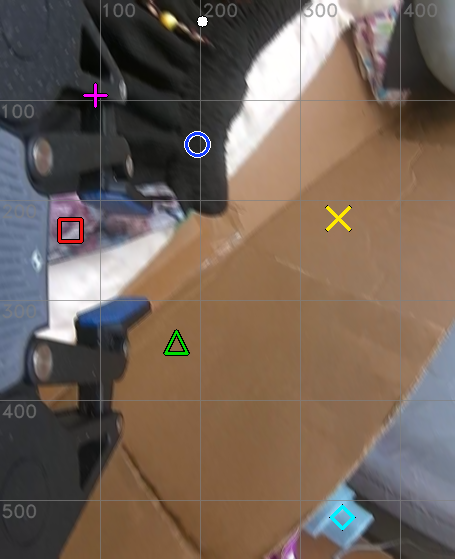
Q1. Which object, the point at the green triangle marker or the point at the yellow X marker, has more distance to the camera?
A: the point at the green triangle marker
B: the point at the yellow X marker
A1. B

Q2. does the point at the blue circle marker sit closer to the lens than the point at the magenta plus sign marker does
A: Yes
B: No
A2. B

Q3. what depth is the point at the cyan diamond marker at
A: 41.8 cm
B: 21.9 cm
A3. B

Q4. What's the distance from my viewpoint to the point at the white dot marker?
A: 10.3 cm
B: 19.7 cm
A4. B

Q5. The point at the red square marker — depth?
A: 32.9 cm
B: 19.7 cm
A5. B

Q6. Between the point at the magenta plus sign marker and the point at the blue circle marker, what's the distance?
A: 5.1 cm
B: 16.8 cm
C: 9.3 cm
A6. B

